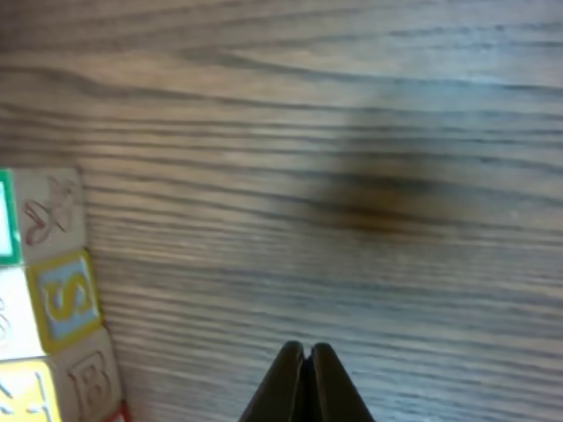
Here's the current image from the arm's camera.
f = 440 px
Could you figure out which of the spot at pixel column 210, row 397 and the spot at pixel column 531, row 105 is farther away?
The spot at pixel column 210, row 397
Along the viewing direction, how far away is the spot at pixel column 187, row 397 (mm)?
~163 mm
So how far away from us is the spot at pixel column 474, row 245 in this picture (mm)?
~130 mm
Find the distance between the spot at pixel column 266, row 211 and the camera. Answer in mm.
~147 mm
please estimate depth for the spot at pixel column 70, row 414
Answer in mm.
~144 mm
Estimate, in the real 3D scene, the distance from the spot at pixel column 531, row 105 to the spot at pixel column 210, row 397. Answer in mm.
~144 mm
